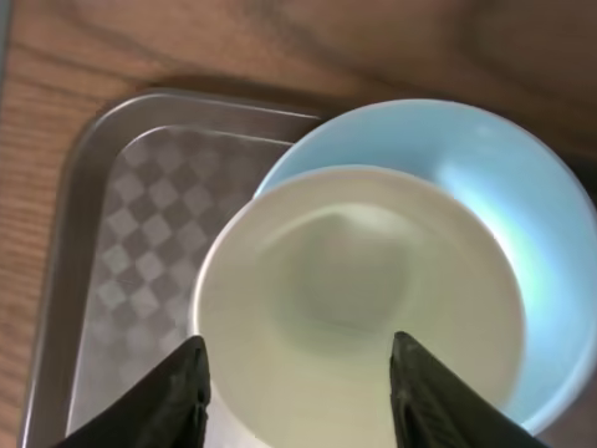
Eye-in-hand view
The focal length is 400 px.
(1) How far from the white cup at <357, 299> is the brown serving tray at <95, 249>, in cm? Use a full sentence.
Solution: The Euclidean distance from the brown serving tray at <95, 249> to the white cup at <357, 299> measures 13 centimetres.
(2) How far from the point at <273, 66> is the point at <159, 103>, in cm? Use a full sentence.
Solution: The Euclidean distance from the point at <159, 103> to the point at <273, 66> measures 6 centimetres.
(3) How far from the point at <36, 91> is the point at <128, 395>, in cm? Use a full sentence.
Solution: The Euclidean distance from the point at <128, 395> to the point at <36, 91> measures 19 centimetres.
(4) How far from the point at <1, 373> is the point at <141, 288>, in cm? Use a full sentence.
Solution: The Euclidean distance from the point at <141, 288> to the point at <1, 373> measures 9 centimetres.
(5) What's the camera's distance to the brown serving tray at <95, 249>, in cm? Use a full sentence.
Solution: Measured from the camera, the brown serving tray at <95, 249> is 20 centimetres away.
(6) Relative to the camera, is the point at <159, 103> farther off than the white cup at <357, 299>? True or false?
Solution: true
